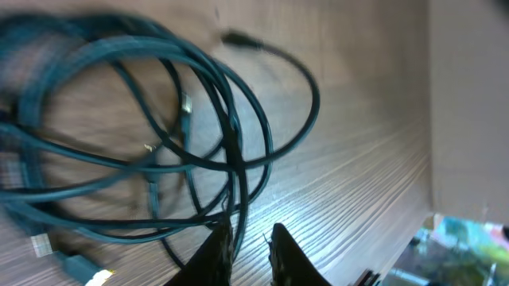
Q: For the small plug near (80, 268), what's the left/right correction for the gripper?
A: Left 11.4 cm.
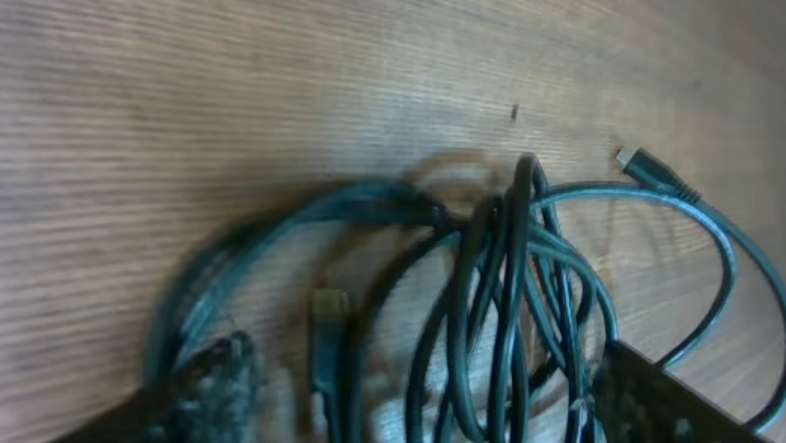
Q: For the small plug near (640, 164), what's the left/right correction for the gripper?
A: Right 11.2 cm.
